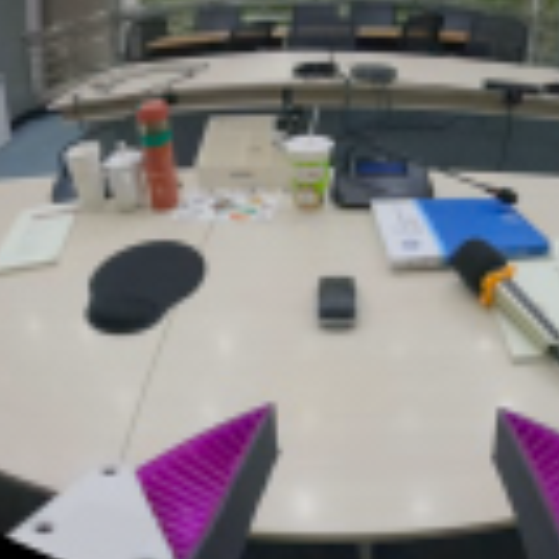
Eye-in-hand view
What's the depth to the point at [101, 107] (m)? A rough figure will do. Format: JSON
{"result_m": 2.05}
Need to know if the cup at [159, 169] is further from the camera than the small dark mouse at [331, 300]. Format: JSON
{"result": true}
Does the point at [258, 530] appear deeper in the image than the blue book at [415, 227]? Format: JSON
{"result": false}
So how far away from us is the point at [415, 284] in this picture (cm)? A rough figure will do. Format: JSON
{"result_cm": 69}
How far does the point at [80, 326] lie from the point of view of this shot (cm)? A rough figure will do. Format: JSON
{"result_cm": 66}
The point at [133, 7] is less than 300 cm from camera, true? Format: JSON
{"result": false}
